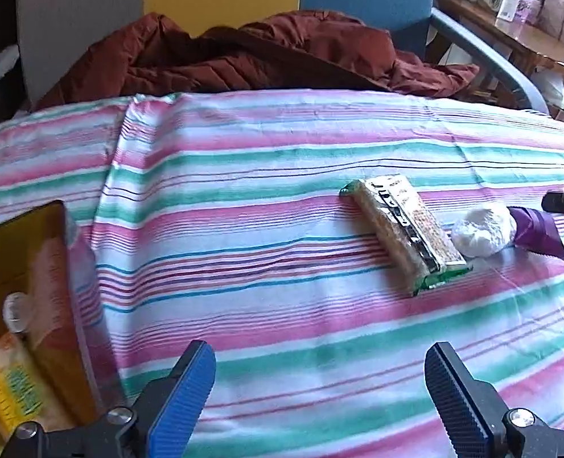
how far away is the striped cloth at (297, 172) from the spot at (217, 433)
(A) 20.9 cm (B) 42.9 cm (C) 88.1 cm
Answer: A
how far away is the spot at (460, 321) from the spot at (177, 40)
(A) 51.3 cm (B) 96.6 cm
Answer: A
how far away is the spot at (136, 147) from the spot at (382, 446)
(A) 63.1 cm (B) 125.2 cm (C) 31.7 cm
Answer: C
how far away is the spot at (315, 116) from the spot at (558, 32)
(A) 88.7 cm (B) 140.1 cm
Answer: B
